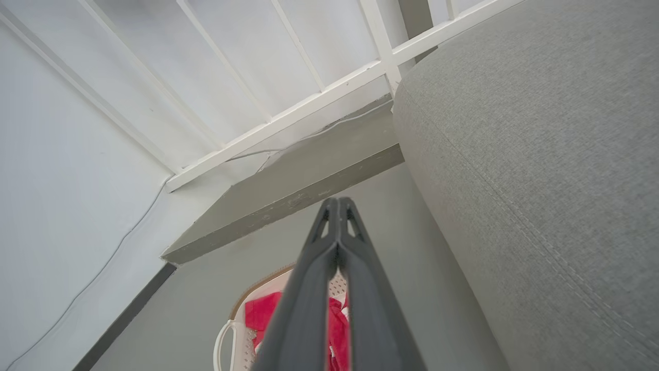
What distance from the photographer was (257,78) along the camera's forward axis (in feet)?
3.10

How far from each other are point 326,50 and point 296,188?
517 mm

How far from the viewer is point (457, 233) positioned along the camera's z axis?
0.917 feet

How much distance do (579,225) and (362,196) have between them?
59.3cm

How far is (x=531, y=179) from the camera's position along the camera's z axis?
0.19 meters

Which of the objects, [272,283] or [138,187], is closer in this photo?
[272,283]

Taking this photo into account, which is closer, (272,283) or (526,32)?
(526,32)

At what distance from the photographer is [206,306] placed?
74.3 cm

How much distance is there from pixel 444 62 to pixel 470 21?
1.474ft

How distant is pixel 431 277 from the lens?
49.4 centimetres

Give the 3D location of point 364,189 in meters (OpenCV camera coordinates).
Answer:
(0.105, 0.016, 0.760)

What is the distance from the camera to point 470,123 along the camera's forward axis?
265mm

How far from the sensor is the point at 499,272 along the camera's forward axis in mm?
204

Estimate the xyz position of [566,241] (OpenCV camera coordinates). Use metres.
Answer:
(0.152, 0.037, 0.156)

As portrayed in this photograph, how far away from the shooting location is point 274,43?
0.88 m

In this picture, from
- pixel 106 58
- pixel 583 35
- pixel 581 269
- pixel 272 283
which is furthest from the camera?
pixel 106 58

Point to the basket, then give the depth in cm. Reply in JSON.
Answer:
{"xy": [240, 347], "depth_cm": 46.2}

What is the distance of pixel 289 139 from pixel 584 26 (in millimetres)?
928
